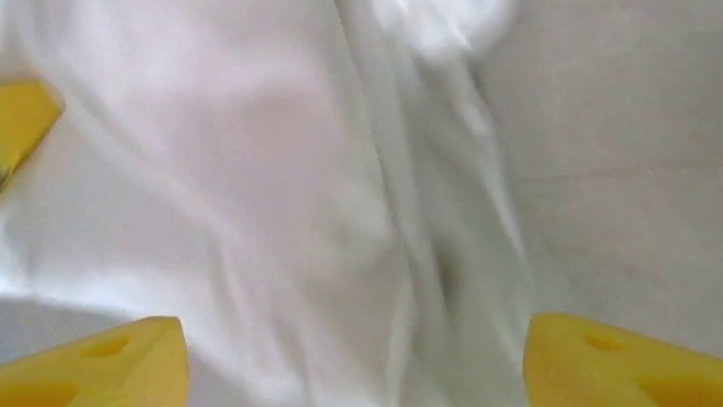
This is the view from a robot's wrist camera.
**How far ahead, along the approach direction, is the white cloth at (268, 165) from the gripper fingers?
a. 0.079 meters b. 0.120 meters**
a

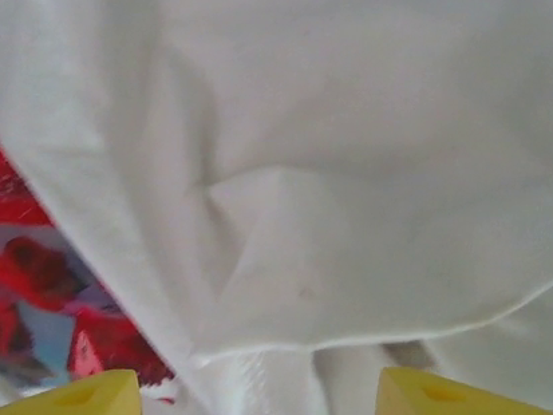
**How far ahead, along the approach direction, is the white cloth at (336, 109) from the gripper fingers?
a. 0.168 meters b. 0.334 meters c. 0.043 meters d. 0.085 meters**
d

